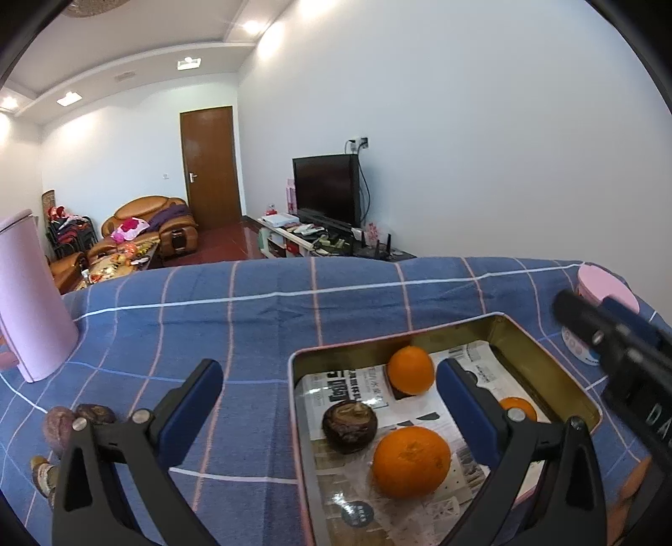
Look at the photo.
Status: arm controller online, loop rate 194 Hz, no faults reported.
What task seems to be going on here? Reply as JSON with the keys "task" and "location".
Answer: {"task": "picking up or placing fruit in a tray", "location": "table with a checked cloth"}
Measure the spot at pixel x=113, y=304 to the tin at pixel x=542, y=349, straight line. Measure in mm. Just the number.
Answer: 476
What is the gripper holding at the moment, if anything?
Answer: Nothing that can be seen
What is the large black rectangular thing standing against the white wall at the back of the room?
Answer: A television
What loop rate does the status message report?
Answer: 194 Hz
